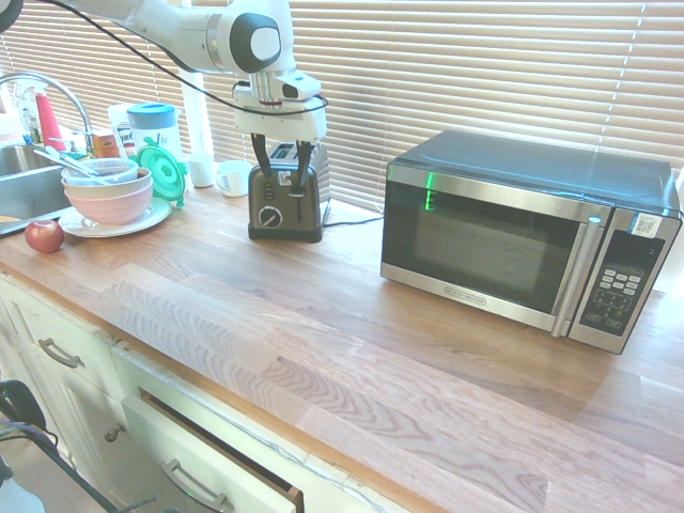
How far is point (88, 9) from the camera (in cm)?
46.0
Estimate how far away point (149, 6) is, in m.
0.602
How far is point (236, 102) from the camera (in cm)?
82.4
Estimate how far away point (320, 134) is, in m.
0.771
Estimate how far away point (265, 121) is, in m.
0.814
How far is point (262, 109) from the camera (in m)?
0.807
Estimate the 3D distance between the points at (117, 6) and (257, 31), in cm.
21.7
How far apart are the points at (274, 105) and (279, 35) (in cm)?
12.5
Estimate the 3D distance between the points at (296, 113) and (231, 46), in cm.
17.5
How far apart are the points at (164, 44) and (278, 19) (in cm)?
18.4
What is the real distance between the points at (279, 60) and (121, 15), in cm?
28.5
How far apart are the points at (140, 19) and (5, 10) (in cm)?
29.4
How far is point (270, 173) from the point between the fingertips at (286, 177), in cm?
4.0
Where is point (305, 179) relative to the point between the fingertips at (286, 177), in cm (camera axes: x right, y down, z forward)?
4.1, 0.7, -2.8
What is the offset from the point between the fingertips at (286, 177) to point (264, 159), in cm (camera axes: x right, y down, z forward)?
-4.5, -3.6, -1.0
